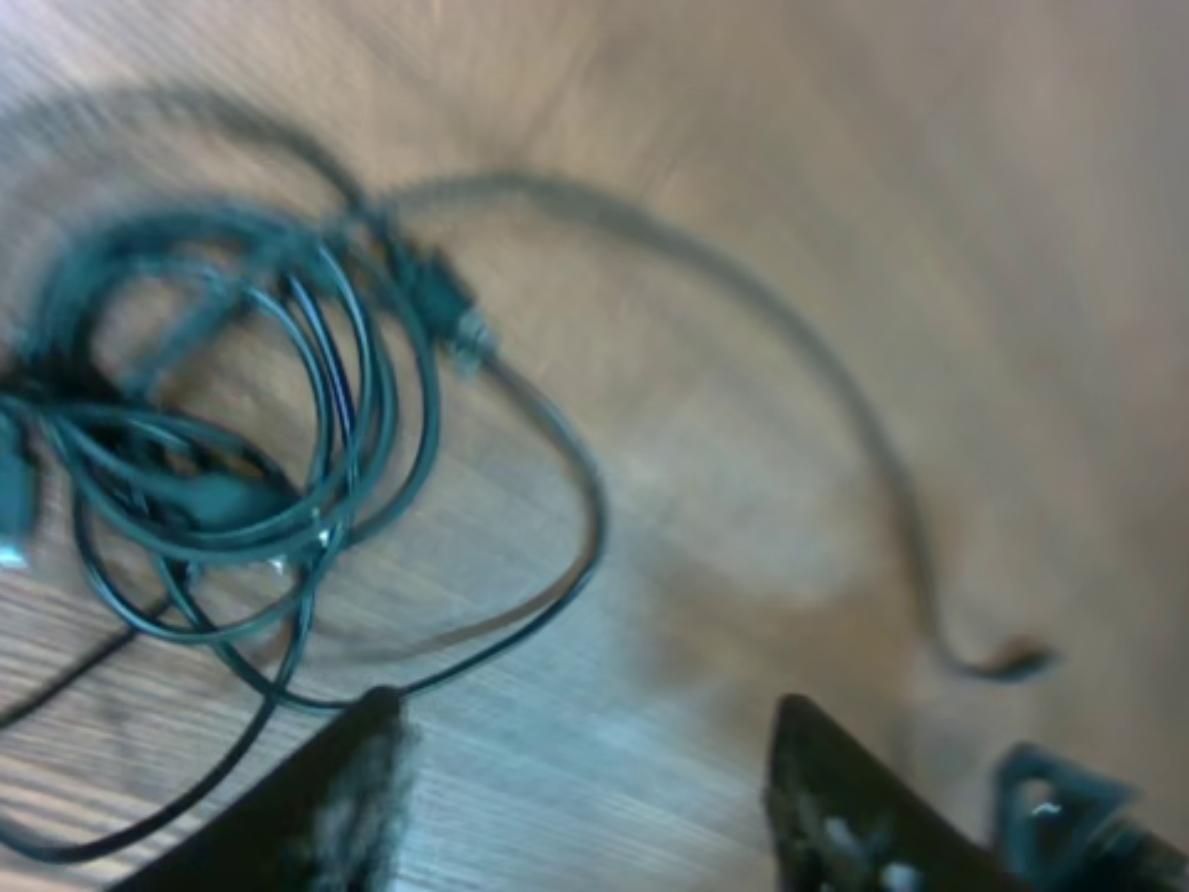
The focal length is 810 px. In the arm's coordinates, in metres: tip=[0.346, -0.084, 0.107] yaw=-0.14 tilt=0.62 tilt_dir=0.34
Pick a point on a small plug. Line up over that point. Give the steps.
Small plug: pixel (6, 481)
Spot straight below the gripper: (331, 511)
Error right in the image ~ -0.062 m
Error up in the image ~ 0.013 m
Image right, in the arm's axes = (cos(yaw), sin(yaw)) = (cos(-0.14), sin(-0.14)) = (0.990, -0.140)
Image up, in the arm's axes = (-sin(yaw), cos(yaw)) = (0.140, 0.990)
Move = error right * image right + error up * image up = -0.062 * (0.990, -0.140) + 0.013 * (0.140, 0.990) = (-0.060, 0.022) m
Goal = tip + move = (0.346, -0.084) + (-0.060, 0.022) = (0.286, -0.062) m
Distance to move = sqrt((-0.060)**2 + 0.022**2) = 0.064 m
Lined up to begin with (within 0.02 m)? 0.064 >= 0.02, so no
